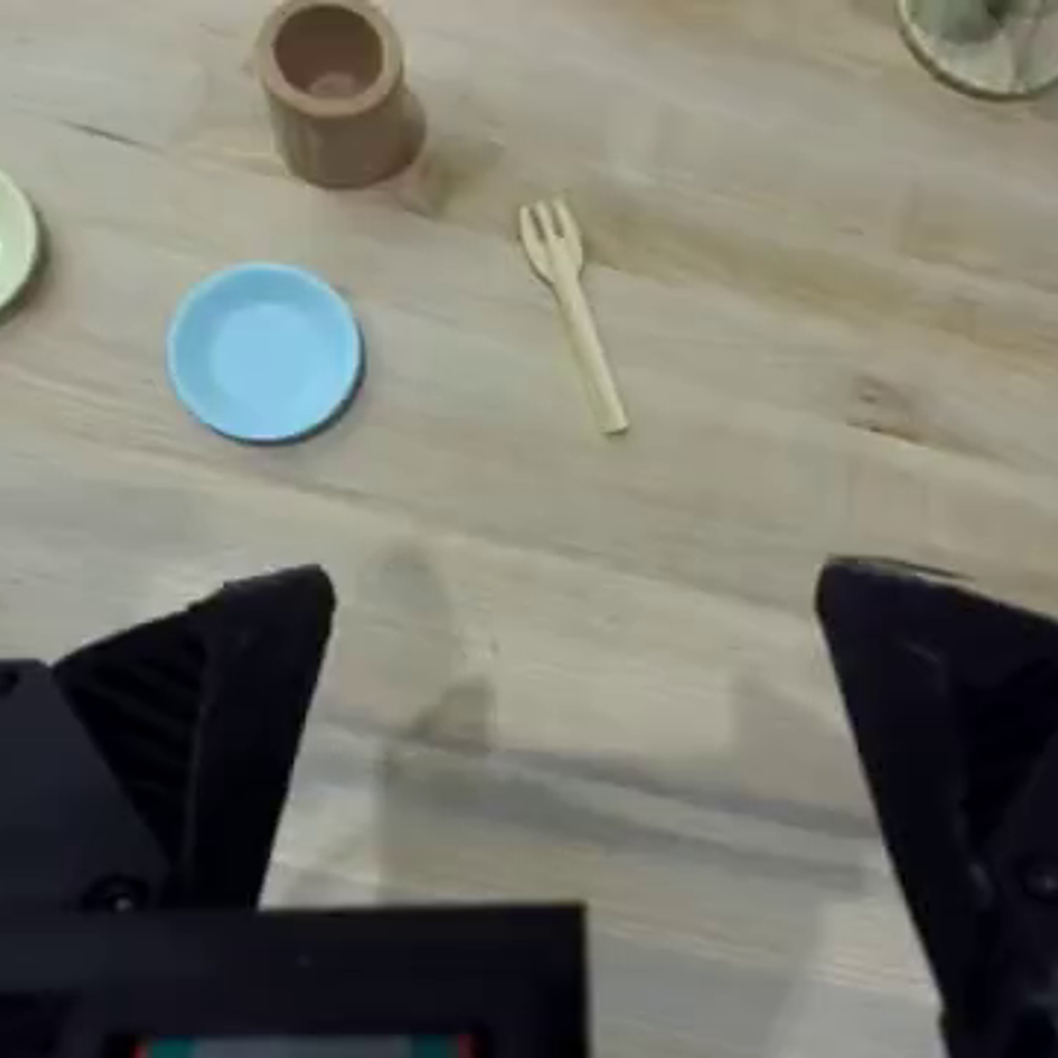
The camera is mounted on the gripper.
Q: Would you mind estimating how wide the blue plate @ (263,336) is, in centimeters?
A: Close to 8 cm.
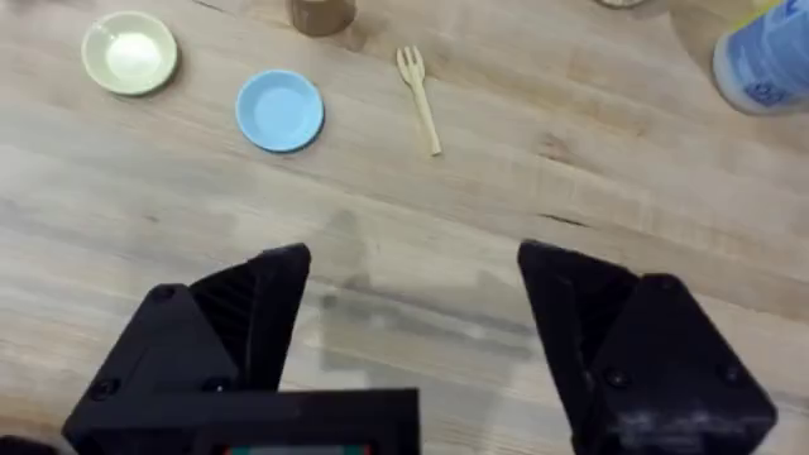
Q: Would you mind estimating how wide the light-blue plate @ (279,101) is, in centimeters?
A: Close to 8 cm.
